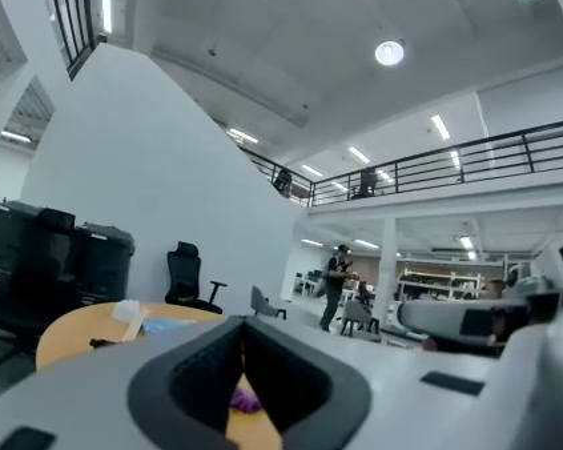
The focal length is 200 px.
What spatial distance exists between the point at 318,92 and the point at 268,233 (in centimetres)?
463.5

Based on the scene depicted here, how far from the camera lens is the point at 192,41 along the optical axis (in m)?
3.70

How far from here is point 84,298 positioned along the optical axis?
1099 millimetres

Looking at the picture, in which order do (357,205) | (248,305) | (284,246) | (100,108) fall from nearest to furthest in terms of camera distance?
(100,108) → (248,305) → (284,246) → (357,205)

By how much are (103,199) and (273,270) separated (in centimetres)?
262.9

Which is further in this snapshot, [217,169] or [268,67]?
[268,67]

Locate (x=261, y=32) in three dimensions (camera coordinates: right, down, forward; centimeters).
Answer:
(-26.0, -446.3, 354.9)

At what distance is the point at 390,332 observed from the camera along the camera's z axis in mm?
1441

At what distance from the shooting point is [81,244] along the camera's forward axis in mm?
1109

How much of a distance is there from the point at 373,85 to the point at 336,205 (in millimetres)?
3251

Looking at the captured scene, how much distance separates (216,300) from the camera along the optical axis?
2583 mm

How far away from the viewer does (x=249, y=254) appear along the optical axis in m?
2.95

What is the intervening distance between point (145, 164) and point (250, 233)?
5.725 feet

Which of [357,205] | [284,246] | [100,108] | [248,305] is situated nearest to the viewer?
[100,108]

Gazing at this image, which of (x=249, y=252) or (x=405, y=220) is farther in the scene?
(x=405, y=220)

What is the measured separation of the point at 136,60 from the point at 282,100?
15.217 feet

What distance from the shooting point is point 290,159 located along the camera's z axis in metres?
7.24

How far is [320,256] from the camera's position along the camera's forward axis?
7754 millimetres

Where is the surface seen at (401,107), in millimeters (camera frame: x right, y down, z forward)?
(2912, -2691, 4105)

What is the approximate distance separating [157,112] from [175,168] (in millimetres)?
825

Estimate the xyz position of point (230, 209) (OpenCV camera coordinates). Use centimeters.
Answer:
(-71.1, -21.7, 276.3)

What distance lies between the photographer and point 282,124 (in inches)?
262.13

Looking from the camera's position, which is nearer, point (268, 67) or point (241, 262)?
point (241, 262)
